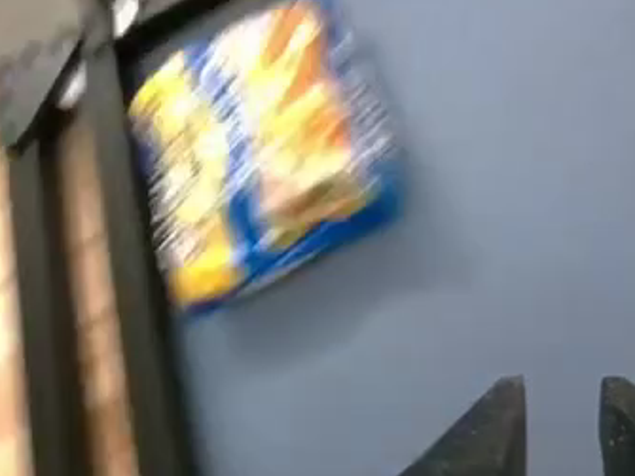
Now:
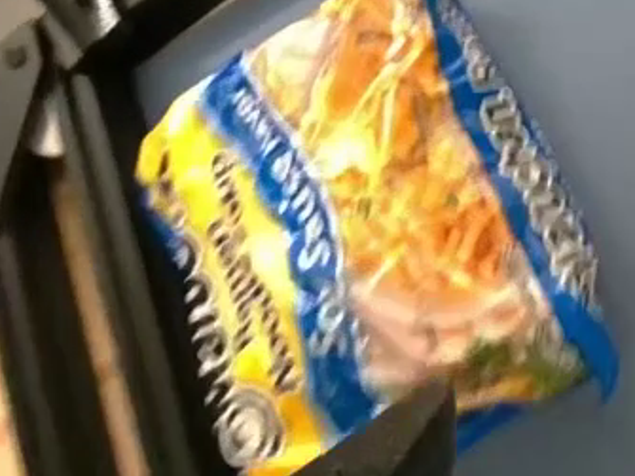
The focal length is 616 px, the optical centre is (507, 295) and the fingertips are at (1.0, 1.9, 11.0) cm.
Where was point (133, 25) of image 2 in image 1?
[142, 31]
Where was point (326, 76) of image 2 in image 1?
[262, 46]
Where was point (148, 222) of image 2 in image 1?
[135, 140]
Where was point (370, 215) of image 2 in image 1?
[273, 116]
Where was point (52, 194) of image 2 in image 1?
[63, 132]
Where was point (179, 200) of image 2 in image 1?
[156, 123]
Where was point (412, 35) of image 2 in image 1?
[315, 25]
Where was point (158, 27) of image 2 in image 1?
[158, 33]
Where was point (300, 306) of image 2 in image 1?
[223, 174]
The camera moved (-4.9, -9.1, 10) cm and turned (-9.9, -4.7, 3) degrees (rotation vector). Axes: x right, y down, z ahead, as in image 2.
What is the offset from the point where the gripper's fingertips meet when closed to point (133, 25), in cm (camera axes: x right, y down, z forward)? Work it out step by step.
In image 1: (142, 31)
Lens distortion: small
Corrected for the turn = (142, 31) rotated by (9.9, 4.7, -3) degrees = (162, -70)
Disparity in y = -70 − 25 = -95 px
Pixels from centre = -70 − 295 = -365 px
Depth = (focal length × move down − pixels from centre × move ahead) ÷ disparity = (616 × (-9.1) − (-365) × 10) ÷ (-95) = (-5605.6 − (-3650)) ÷ (-95) = -1955.6 ÷ (-95) = 20.6 cm
Right of the camera ≈ -12.7 cm
Down from the camera ≈ -9.2 cm
Offset = (right, down, depth) − fingertips = (-12.7, -9.2, 20.6) − (1.0, 1.9, 11.0) = (-13.7, -11.1, 9.6) cm
If I closed now, would that point be between the fingertips? no
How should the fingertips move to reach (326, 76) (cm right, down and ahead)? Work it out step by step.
In image 1: (262, 46)
Lens distortion: small
Corrected for the turn = (262, 46) rotated by (9.9, 4.7, -3) degrees = (284, -65)
Disparity in y = -65 − 76 = -141 px
Pixels from centre = -65 − 295 = -360 px
Depth = (focal length × move down − pixels from centre × move ahead) ÷ disparity = (616 × (-9.1) − (-360) × 10) ÷ (-141) = (-5605.6 − (-3600)) ÷ (-141) = -2005.6 ÷ (-141) = 14.2 cm
Right of the camera = (x − centre x) × depth ÷ focal length = (326 − 507) × 14.2 ÷ 616 = -4.2 cm
Down from the camera = (y − centre y) × depth ÷ focal length = (76 − 295) × 14.2 ÷ 616 = -5.0 cm
Offset = (right, down, depth) − fingertips = (-4.2, -5.0, 14.2) − (1.0, 1.9, 11.0) = (-5.2, -6.9, 3.2) cm
If I closed now, would that point be between the fingertips? no
